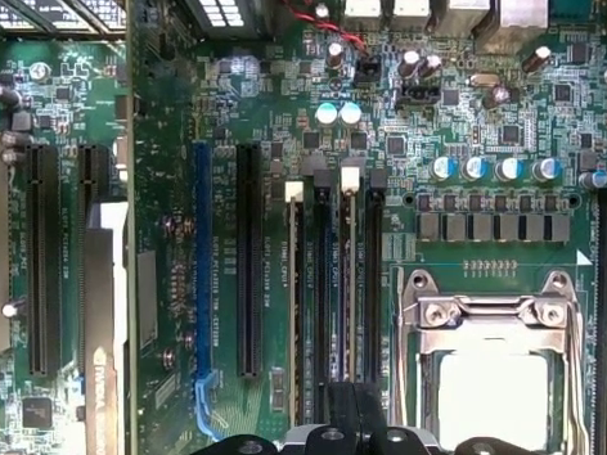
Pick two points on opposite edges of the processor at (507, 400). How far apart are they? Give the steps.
Actual span ≈ 4.3 cm
Edge pixels: (439, 400), (547, 400)
Span in the image = 547 - 439 = 108 px
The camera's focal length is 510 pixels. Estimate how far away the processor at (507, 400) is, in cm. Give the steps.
Depth = focal length * actual span / span in the image = 510 * 4.3 / 108 = 20.3 cm
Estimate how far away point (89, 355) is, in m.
0.134
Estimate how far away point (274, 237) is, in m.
0.203
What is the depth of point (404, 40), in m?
0.200
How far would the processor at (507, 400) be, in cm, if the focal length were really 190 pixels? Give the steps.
Depth = focal length * actual span / span in the image = 190 * 4.3 / 108 = 7.6 cm
